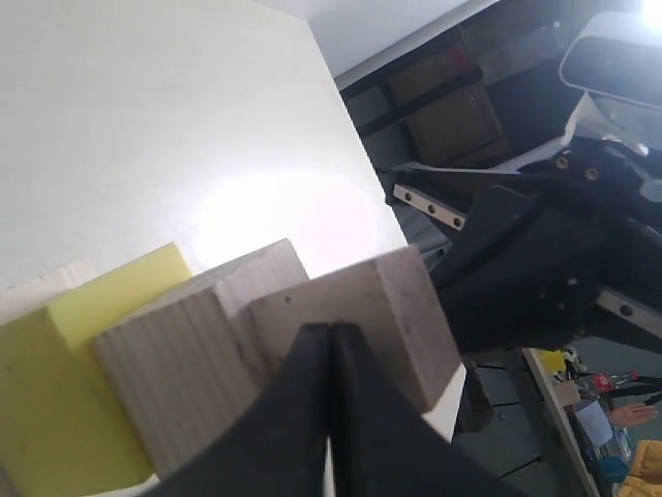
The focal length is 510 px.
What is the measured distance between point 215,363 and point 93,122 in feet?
1.00

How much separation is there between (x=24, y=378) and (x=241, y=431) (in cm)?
11.6

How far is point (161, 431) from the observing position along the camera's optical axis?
0.484ft

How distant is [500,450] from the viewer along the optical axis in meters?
2.92

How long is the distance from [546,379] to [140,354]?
187.9cm

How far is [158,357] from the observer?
13.8 centimetres

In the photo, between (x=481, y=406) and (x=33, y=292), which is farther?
(x=481, y=406)

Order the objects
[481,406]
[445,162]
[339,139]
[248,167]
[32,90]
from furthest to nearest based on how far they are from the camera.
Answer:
[445,162] > [481,406] > [339,139] > [248,167] > [32,90]

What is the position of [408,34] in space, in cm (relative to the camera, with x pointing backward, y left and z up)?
(-120.2, -18.6, 44.8)

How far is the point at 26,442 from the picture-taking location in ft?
0.54

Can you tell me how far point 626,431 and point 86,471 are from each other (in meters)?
2.35

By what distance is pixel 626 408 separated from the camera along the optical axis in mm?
1962

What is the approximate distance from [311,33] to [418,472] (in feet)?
3.02

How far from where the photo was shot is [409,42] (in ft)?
3.97

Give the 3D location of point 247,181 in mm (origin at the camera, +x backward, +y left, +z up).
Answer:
(-534, 85, 46)

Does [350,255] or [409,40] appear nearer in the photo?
[350,255]

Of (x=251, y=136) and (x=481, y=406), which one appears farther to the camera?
(x=481, y=406)

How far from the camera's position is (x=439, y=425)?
0.73m

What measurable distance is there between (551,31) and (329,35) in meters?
2.74

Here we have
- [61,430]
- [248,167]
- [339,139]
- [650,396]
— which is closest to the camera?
[61,430]

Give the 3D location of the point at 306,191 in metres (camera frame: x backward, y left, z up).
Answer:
(-0.650, 0.028, 0.044)

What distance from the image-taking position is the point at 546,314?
0.20 metres

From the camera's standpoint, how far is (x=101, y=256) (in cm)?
34.1
